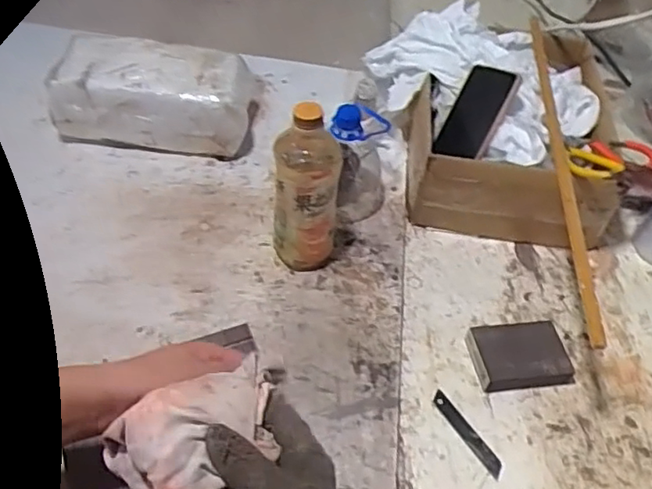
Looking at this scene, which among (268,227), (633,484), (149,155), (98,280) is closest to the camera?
(633,484)

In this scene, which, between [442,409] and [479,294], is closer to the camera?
[442,409]

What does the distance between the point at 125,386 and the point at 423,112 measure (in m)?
0.635

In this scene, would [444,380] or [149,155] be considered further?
[149,155]

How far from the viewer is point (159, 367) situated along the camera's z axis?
46.5 centimetres

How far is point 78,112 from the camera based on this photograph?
0.827 metres

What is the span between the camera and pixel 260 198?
0.843 metres

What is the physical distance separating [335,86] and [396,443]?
0.659 meters

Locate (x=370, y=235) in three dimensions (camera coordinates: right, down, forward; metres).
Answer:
(0.060, -0.012, 0.819)

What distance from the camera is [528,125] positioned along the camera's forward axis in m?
0.851

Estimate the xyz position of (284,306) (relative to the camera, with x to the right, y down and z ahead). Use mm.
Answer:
(-49, 73, 717)

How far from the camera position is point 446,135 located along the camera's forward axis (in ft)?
3.021

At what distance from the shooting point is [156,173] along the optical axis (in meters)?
0.856

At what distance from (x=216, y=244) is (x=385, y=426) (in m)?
0.316

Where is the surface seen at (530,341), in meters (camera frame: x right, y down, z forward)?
(0.235, 0.112, 0.706)

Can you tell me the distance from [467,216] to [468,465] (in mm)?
334

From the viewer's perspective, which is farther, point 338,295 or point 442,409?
point 338,295

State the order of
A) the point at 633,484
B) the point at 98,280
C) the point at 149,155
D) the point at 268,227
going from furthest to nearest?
the point at 149,155
the point at 268,227
the point at 98,280
the point at 633,484

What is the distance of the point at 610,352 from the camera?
73.8cm

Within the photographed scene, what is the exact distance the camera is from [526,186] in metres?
0.770

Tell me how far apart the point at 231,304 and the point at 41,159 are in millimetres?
370

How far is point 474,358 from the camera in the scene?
69.4cm

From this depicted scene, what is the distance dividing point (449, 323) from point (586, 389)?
0.170 meters
